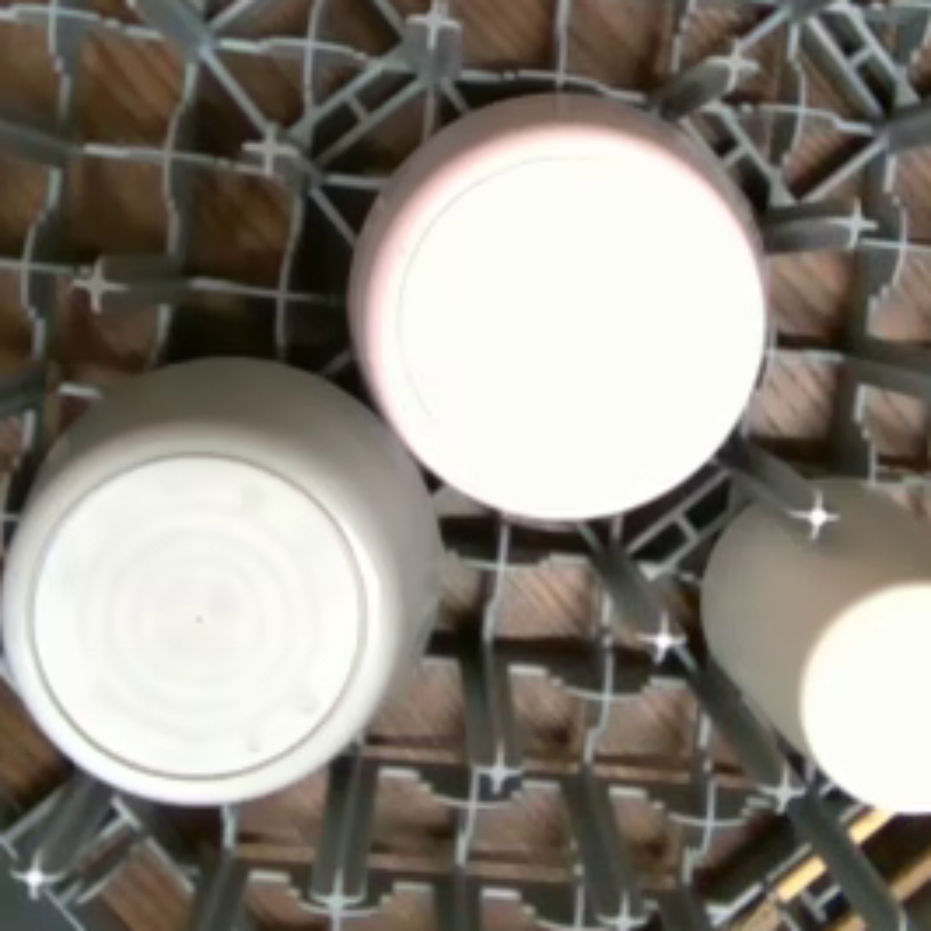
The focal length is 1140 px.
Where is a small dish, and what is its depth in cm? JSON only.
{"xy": [558, 309], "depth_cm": 27.7}
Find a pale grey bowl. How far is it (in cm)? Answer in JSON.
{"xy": [218, 579], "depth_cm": 27.8}
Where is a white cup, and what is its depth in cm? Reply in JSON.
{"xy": [873, 642], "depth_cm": 27.2}
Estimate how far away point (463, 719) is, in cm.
37.3
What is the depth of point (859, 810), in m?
0.373
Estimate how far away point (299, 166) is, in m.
0.346
